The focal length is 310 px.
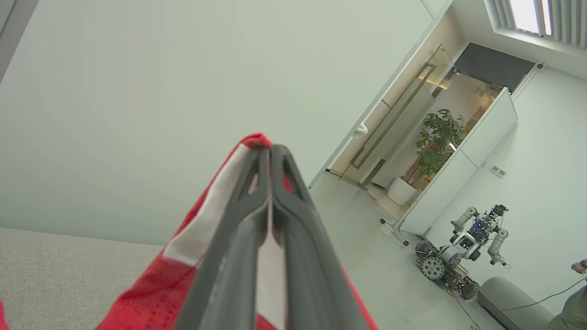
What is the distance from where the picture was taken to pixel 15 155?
58.0 centimetres

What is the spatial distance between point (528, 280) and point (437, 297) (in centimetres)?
106.5

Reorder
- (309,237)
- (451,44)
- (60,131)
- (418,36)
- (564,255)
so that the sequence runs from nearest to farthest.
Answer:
(309,237) < (60,131) < (418,36) < (564,255) < (451,44)

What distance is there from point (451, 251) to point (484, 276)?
60.5cm

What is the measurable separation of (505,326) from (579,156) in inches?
66.65

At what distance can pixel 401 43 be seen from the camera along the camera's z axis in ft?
3.155

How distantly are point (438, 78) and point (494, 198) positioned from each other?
62.37 inches

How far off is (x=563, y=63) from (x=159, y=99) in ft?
12.844

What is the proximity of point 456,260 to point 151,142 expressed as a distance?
2.787 metres

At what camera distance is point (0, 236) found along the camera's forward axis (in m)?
0.381

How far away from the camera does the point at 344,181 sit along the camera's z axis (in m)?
4.031

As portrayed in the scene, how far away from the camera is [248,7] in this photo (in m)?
0.660

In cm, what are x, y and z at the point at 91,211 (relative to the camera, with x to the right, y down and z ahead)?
(-51.5, 12.3, 74.1)

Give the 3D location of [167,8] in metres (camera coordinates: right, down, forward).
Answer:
(-0.256, -0.319, 0.576)

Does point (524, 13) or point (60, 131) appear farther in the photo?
point (524, 13)

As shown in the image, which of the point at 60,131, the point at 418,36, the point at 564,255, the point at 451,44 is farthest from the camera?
the point at 451,44

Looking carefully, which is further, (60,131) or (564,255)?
(564,255)

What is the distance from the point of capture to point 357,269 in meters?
2.112

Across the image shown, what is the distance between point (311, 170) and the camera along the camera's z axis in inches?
42.30

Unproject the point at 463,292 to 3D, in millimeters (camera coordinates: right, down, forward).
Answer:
(1408, 1061, 2772)

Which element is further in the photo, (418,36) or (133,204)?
(418,36)

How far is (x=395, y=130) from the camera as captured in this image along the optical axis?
13.336ft

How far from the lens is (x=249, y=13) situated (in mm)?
671
